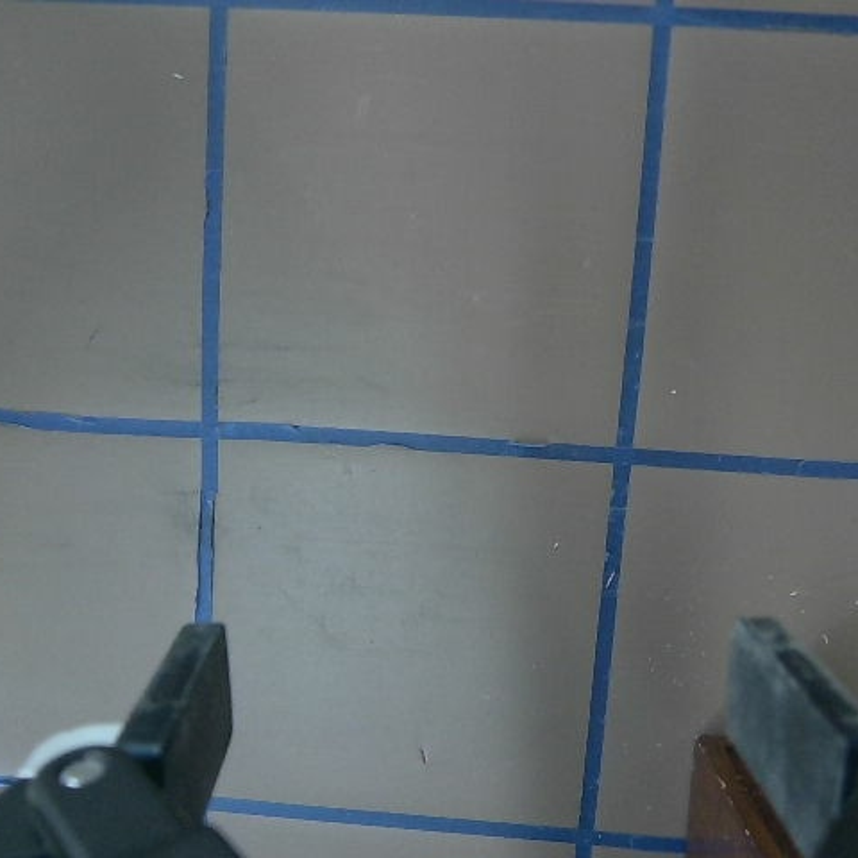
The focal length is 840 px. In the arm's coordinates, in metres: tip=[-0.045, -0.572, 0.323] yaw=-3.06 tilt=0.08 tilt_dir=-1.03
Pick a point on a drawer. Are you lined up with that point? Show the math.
Drawer: pixel (726, 805)
Going straight down, the gripper lands at: (472, 421)
Gap right in the image ~ 0.132 m
Gap up in the image ~ -0.194 m
Image right, in the arm's axes = (cos(yaw), sin(yaw)) = (cos(-3.06), sin(-3.06)) = (-0.997, -0.082)
Image up, in the arm's axes = (-sin(yaw), cos(yaw)) = (0.082, -0.997)
Move = gap right * image right + gap up * image up = 0.132 * (-0.997, -0.082) + (-0.194) * (0.082, -0.997) = (-0.148, 0.183) m
Goal = tip + move = (-0.045, -0.572) + (-0.148, 0.183) = (-0.193, -0.389) m
Distance to move = sqrt((-0.148)**2 + 0.183**2) = 0.235 m
Lined up (within 0.02 m)? 0.235 >= 0.02, so no
